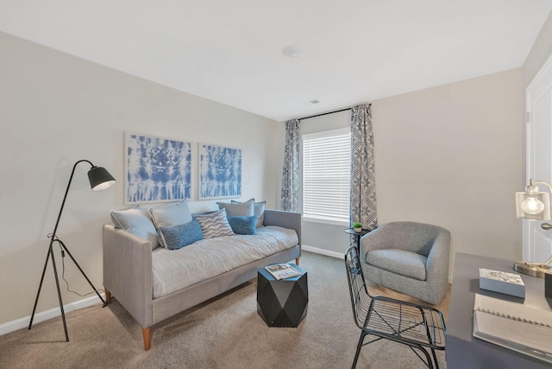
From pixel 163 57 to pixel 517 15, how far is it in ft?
9.93

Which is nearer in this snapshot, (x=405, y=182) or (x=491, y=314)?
(x=491, y=314)

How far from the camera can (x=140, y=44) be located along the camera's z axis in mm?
2088

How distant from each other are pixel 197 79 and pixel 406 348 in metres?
3.39

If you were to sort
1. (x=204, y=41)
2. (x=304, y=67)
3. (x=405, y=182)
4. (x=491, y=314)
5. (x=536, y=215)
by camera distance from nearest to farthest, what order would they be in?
(x=491, y=314) < (x=536, y=215) < (x=204, y=41) < (x=304, y=67) < (x=405, y=182)

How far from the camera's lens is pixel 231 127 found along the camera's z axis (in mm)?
3801

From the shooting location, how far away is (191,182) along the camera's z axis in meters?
3.25

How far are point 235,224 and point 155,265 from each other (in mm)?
1299

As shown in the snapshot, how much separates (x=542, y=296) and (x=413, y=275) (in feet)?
4.45

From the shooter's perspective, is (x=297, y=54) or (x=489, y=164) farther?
(x=489, y=164)

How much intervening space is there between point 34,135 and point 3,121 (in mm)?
205

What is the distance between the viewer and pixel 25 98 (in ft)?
6.65

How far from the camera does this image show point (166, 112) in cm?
298

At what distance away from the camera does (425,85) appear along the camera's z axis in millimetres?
2914

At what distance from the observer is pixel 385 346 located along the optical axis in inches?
70.0

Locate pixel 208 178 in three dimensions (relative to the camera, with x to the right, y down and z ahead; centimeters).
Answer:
(-103, -9, 345)

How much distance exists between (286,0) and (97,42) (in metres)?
1.76

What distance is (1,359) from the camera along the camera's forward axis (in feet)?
5.40

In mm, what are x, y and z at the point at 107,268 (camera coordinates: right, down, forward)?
(-1727, 857, 2316)

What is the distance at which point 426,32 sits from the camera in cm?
189

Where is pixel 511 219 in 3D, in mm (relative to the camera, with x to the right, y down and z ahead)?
(2621, 393, 2514)

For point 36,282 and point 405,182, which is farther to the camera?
point 405,182

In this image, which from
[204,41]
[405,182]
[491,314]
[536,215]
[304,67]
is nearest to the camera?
[491,314]
